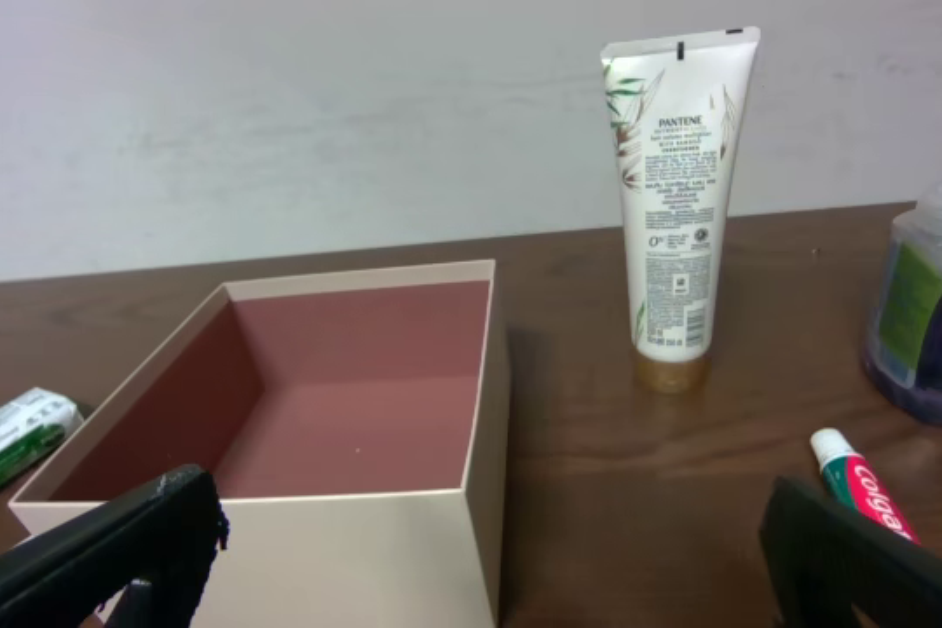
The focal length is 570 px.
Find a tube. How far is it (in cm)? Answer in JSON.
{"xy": [675, 77], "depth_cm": 29.0}
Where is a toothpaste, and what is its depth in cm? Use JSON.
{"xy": [18, 435], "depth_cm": 37.5}
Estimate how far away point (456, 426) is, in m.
0.365
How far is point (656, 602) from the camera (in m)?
0.250
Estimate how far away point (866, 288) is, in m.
0.445
